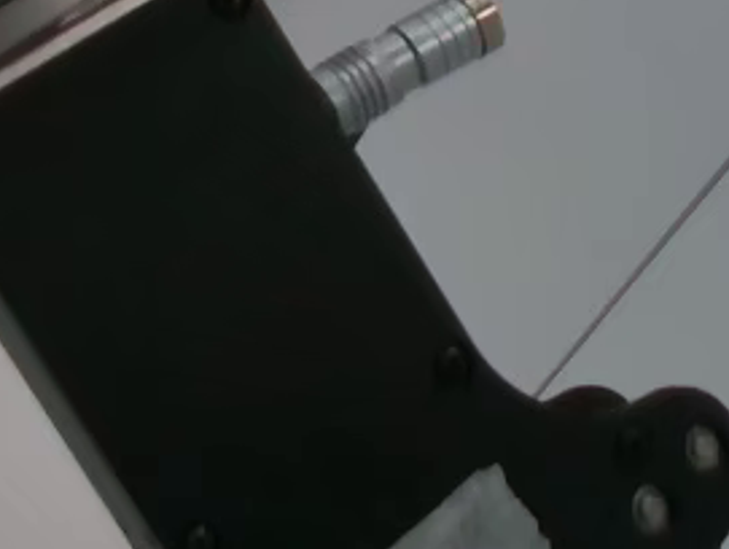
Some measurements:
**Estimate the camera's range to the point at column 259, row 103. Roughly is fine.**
14 centimeters

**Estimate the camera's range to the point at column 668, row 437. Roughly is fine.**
15 centimeters

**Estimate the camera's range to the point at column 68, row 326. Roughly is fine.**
13 centimeters

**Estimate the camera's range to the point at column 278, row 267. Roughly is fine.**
14 centimeters

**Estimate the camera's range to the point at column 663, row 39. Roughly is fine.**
62 centimeters

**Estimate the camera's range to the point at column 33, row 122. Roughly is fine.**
13 centimeters

